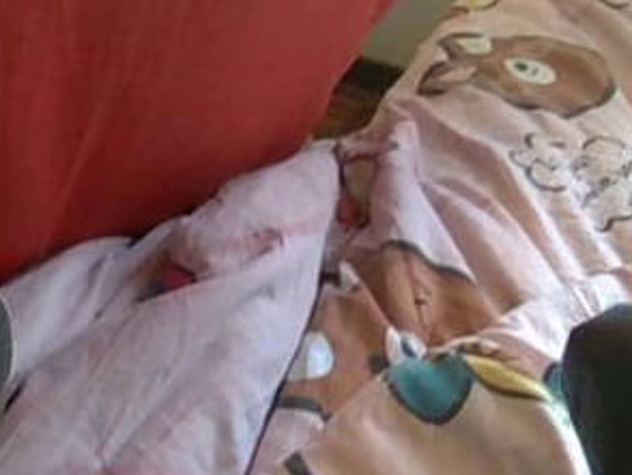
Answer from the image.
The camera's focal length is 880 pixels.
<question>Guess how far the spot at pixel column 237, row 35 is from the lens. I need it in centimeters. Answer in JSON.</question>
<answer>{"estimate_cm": 50}</answer>
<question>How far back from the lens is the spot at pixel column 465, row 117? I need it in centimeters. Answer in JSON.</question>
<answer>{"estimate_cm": 87}</answer>
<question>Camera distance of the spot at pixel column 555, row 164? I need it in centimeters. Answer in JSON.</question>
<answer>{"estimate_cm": 79}</answer>
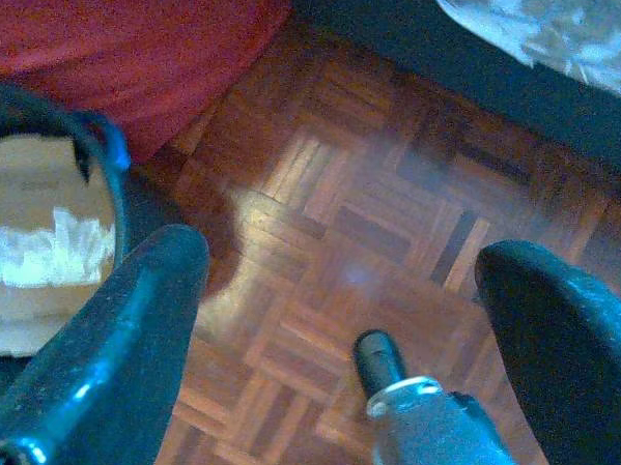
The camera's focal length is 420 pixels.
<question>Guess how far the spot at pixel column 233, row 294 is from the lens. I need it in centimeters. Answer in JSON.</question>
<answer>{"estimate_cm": 67}</answer>
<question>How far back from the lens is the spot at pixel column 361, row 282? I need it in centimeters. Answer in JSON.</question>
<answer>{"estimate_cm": 67}</answer>
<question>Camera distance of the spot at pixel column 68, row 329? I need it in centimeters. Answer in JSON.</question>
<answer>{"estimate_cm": 6}</answer>
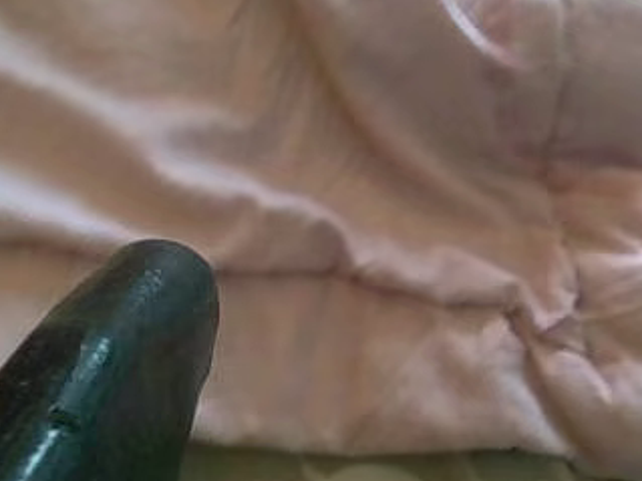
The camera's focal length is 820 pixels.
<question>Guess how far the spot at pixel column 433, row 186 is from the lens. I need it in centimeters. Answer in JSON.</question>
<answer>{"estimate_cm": 28}</answer>
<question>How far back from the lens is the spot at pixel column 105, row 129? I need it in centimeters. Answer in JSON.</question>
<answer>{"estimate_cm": 26}</answer>
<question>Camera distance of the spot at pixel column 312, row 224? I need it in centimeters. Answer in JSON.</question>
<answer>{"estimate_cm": 26}</answer>
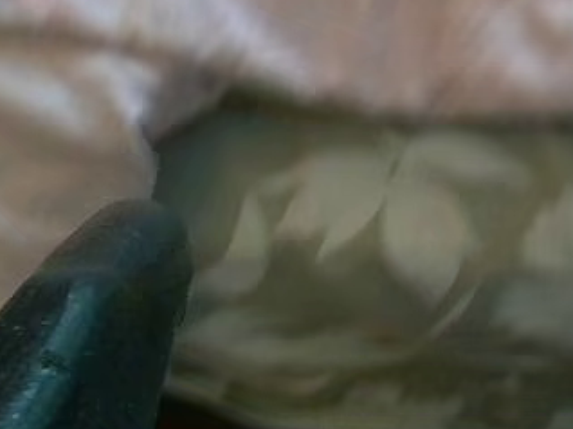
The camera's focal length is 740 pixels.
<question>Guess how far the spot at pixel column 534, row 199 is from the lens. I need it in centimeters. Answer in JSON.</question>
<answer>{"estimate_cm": 23}</answer>
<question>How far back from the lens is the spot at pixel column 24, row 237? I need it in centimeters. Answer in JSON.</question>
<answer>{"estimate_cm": 21}</answer>
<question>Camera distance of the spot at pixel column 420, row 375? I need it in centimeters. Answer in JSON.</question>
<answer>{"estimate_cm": 35}</answer>
